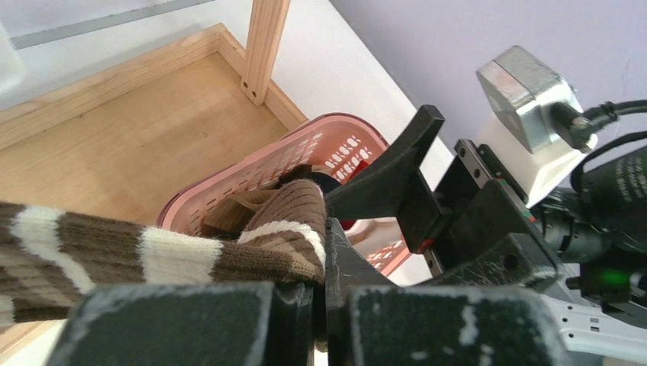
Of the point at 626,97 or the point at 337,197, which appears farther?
the point at 626,97

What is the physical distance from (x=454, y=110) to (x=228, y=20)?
51.3 centimetres

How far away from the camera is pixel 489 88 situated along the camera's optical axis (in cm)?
17.1

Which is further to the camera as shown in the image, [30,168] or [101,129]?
[101,129]

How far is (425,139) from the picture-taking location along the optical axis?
0.227 metres

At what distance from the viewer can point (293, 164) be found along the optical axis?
0.472 metres

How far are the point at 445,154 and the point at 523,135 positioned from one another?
57.7 cm

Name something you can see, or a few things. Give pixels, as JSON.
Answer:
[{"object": "sock", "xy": [152, 255]}]

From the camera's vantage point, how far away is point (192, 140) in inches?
20.16

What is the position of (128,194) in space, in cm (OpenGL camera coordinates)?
(-27.3, -1.4, -45.2)

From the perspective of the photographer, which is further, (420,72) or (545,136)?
(420,72)

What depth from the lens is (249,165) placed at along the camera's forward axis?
36.0cm

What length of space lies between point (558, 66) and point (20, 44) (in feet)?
2.803

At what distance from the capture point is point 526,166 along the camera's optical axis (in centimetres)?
17.5

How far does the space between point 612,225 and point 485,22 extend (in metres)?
0.537

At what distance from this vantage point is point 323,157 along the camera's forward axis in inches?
19.34

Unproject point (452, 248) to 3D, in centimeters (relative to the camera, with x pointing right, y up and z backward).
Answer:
(8.4, -4.2, -21.6)

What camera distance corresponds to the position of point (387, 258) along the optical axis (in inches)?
15.48
